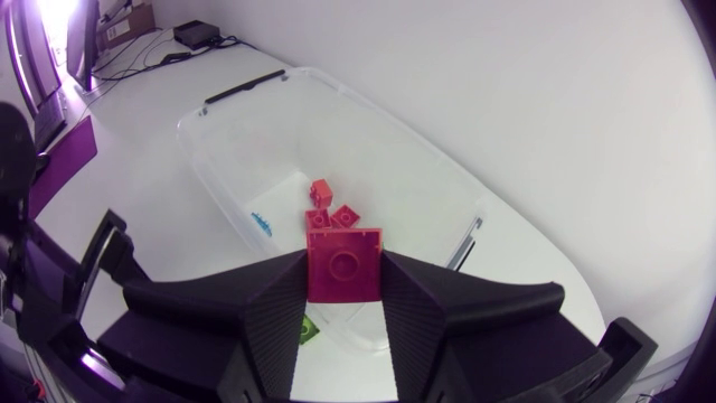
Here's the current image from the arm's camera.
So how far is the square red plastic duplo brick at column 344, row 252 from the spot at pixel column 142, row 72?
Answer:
37 in
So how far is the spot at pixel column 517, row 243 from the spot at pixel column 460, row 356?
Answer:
19 in
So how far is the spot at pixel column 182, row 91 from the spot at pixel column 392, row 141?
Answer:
23 in
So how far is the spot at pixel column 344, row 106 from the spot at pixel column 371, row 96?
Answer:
12 in
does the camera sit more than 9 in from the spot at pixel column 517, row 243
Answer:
yep
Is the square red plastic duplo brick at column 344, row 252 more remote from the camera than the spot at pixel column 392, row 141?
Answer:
nope
